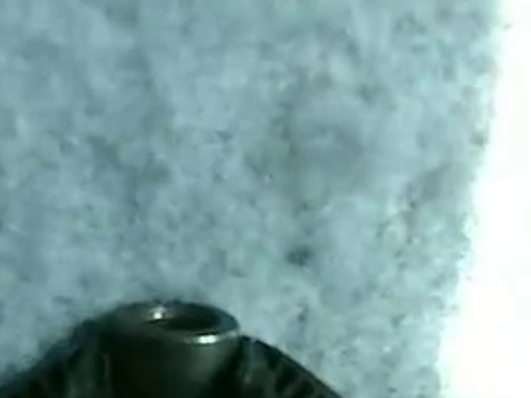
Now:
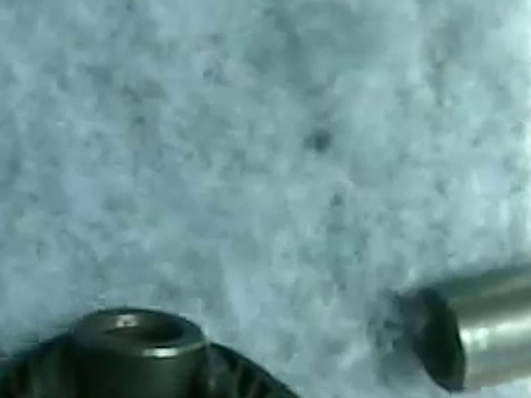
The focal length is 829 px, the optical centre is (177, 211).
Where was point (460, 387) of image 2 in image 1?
out of view
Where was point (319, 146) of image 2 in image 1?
[299, 261]
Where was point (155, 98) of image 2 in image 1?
[153, 182]
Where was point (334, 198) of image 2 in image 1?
[300, 314]
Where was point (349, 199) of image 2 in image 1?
[313, 318]
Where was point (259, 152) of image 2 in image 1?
[240, 255]
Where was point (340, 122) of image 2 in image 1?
[321, 241]
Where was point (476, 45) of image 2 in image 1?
[449, 193]
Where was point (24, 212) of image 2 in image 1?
out of view
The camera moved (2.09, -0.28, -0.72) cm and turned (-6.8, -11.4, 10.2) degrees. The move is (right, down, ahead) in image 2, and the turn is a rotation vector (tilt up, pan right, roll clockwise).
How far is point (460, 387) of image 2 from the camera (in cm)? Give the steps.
Match in image 1: out of view, so can't triangulate
Depth ~ 12.8 cm
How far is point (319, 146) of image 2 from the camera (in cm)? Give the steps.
Match in image 1: (299, 261)
Lens distortion: small
Corrected for the turn = (299, 261) rotated by (6.8, 11.4, -10.2) degrees = (473, 124)
Parallax in x = 473 - 319 = 154 px
Pixels from centre = 473 - 177 = 296 px
Depth = (focal length * move right - pixels from centre * move ahead) / parallax = (829 * 2.09 - 296 * (-0.72)) / 154 = (1732.61 - (-213.12)) / 154 = 1945.73 / 154 = 12.6 cm
